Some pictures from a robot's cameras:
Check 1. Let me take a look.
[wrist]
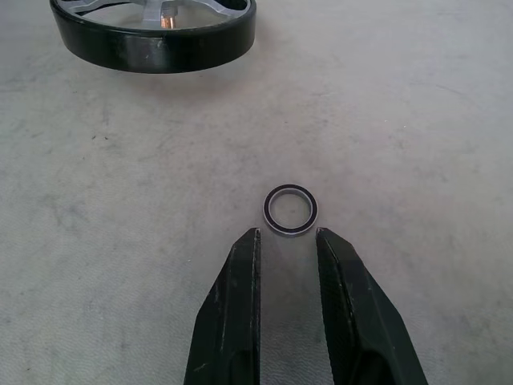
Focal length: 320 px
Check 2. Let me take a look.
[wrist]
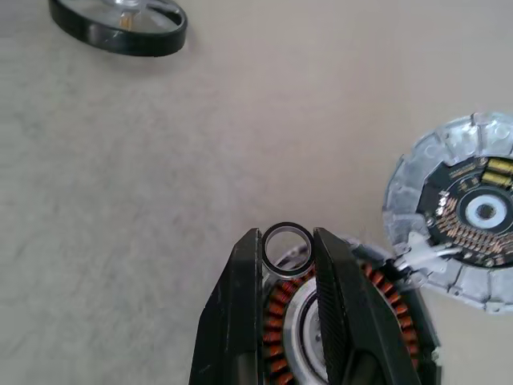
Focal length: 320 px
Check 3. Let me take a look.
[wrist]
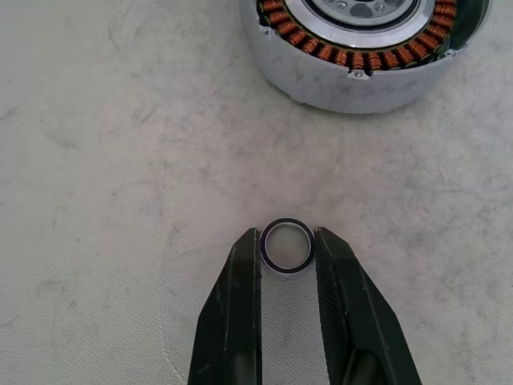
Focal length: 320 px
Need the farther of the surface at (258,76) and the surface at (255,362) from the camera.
The surface at (258,76)

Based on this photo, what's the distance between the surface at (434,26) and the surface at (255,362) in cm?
11.5 centimeters

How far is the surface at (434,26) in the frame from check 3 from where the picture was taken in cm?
10.5 centimeters

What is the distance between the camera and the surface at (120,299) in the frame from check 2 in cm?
14.8 centimeters

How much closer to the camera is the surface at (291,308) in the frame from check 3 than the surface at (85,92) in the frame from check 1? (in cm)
4.0 centimeters

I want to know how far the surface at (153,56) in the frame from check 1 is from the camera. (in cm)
11.2 centimeters

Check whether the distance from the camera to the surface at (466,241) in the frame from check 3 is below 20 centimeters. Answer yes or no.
Yes

